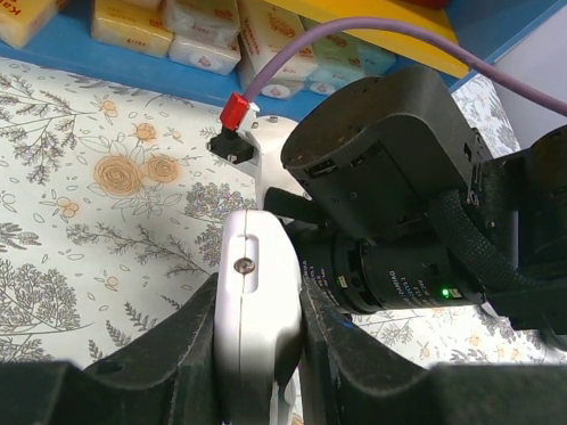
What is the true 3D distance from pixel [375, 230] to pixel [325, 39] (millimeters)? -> 364 mm.
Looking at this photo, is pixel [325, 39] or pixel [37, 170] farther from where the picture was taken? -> Pixel [325, 39].
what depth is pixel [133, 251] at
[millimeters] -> 347 mm.
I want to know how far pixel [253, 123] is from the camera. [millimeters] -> 274 mm.
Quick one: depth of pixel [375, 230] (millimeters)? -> 201 mm.
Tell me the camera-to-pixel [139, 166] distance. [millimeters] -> 385 mm.
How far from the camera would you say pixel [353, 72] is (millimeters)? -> 512 mm.
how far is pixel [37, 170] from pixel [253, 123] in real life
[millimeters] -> 182 mm.
